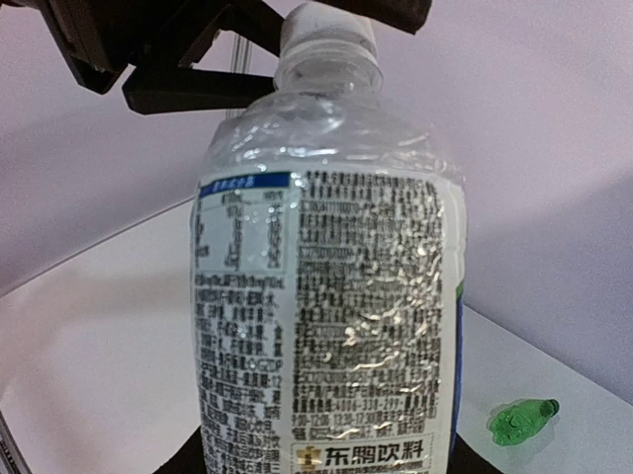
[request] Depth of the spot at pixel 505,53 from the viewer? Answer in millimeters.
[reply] about 418 mm
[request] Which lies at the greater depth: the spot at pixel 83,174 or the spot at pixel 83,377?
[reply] the spot at pixel 83,174
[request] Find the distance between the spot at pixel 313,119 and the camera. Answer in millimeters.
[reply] about 61 mm
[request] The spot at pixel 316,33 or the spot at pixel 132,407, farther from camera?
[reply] the spot at pixel 132,407
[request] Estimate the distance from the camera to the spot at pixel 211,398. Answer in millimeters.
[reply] about 52 mm
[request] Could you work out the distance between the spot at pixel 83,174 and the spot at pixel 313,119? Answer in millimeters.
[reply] about 638 mm
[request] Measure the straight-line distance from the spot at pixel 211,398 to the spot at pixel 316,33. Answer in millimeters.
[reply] about 93 mm
